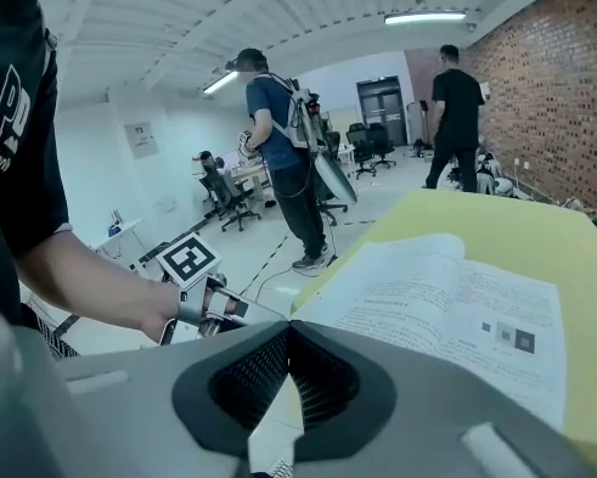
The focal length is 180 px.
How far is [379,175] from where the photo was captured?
344.7 centimetres

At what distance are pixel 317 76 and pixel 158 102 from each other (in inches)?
154.73

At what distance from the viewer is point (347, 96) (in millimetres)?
4180

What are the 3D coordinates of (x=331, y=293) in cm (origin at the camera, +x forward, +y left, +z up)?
(26.4, -4.8, -8.1)

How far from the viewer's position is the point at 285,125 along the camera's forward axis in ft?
3.281

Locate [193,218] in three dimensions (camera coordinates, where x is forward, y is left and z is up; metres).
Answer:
(3.262, 2.033, 0.396)

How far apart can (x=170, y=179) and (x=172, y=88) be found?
1.934 metres

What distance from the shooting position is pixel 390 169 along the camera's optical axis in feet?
12.147

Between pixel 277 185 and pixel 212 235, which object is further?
pixel 212 235

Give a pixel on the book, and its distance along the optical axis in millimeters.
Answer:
(451, 301), 173 millimeters

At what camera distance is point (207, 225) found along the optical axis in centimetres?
332.9

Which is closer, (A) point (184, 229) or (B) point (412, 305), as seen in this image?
(B) point (412, 305)

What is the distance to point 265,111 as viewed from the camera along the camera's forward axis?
90.4 cm

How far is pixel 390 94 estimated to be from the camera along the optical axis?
4.121 meters

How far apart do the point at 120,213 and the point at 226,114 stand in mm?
3379

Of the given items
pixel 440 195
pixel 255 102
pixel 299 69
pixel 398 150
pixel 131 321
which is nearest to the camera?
pixel 131 321

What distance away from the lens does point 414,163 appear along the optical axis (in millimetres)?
3908

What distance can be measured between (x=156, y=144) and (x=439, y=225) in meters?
3.760
